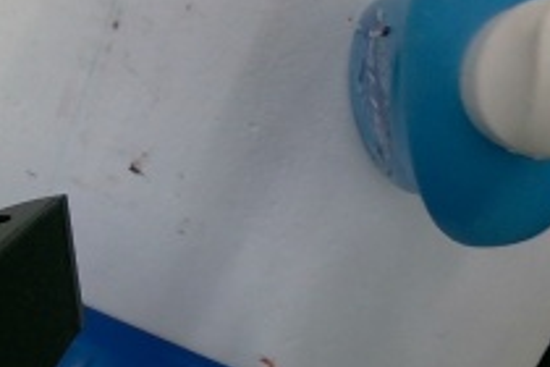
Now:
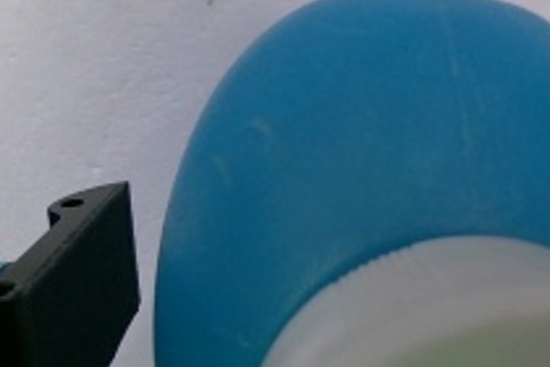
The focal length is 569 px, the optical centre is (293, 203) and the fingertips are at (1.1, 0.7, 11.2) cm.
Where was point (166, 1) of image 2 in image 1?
[285, 2]
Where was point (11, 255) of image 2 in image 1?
[204, 201]
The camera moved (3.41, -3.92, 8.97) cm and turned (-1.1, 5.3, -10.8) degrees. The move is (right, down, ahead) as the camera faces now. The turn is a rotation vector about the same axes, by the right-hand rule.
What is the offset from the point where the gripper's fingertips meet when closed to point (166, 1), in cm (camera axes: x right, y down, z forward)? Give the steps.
Same point in image 1: (285, 2)
Lens distortion: small
Without the rotation = (285, 2) rotated by (1.1, -5.3, 10.8) degrees = (272, -14)
Disparity in x = 272 - 166 = 106 px
Pixels from centre = 272 - 293 = -21 px
Depth = (focal length * move right - pixels from centre * move ahead) / disparity = (569 * 3.41 - (-21) * 8.97) / 106 = (1940.29 - (-188.37)) / 106 = 2128.66 / 106 = 20.1 cm
Right of the camera = (x - centre x) * depth / focal length = (166 - 293) * 20.1 / 569 = -4.5 cm
Down from the camera = (y - centre y) * depth / focal length = (1 - 203) * 20.1 / 569 = -7.1 cm
From the fingertips = (right, down, depth) - fingertips = (-4.5, -7.1, 20.1) - (1.1, 0.7, 11.2) = (-5.6, -7.8, 8.9) cm
Between the fingers? no
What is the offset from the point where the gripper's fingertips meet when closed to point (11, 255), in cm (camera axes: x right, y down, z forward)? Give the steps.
Same point in image 1: (204, 201)
Lens distortion: small
Without the rotation = (204, 201) rotated by (1.1, -5.3, 10.8) degrees = (152, 168)
Disparity in x = 152 - 11 = 141 px
Pixels from centre = 152 - 293 = -141 px
Depth = (focal length * move right - pixels from centre * move ahead) / disparity = (569 * 3.41 - (-141) * 8.97) / 141 = (1940.29 - (-1264.77)) / 141 = 3205.06 / 141 = 22.7 cm
Right of the camera = (x - centre x) * depth / focal length = (11 - 293) * 22.7 / 569 = -11.3 cm
Down from the camera = (y - centre y) * depth / focal length = (255 - 203) * 22.7 / 569 = 2.1 cm
From the fingertips = (right, down, depth) - fingertips = (-11.3, 2.1, 22.7) - (1.1, 0.7, 11.2) = (-12.4, 1.4, 11.5) cm
Between the fingers? no
